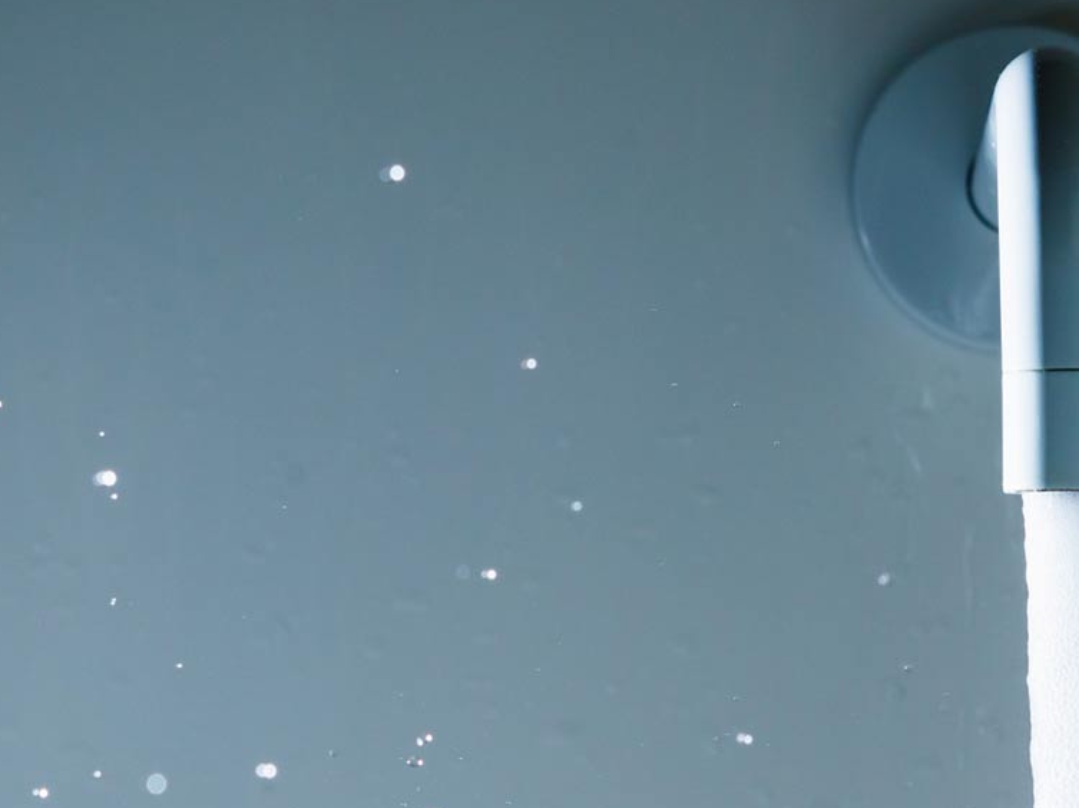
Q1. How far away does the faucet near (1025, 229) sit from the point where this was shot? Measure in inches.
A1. 20.2 inches

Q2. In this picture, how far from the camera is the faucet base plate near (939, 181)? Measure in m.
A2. 0.586 meters

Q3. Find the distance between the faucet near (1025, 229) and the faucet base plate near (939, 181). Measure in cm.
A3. 7.5 centimeters

